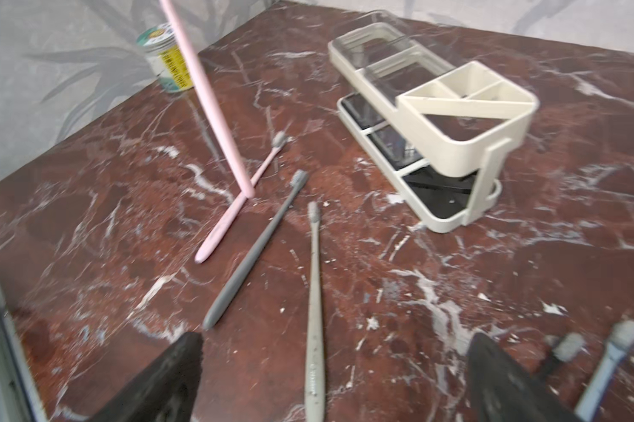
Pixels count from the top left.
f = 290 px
Left or right: where is the pink toothbrush at (209,245) relative to the jaws?

left

How much further along its pointing direction must the tool tip go to reach the level of the pink toothbrush at (209,245) (inches)?

7.3

